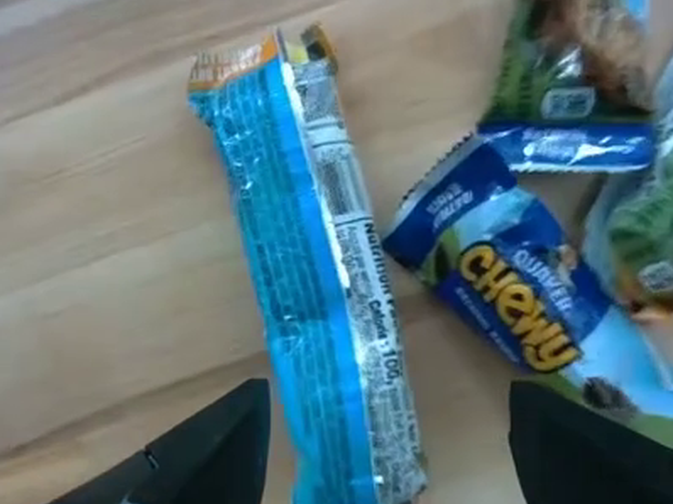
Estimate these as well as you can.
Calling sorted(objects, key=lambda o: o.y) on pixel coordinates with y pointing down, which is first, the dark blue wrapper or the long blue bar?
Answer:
the dark blue wrapper
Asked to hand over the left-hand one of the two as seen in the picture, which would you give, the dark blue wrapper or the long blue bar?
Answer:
the long blue bar
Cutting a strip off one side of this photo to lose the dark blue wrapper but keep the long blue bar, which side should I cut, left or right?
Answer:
right
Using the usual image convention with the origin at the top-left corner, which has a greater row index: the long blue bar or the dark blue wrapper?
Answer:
the long blue bar
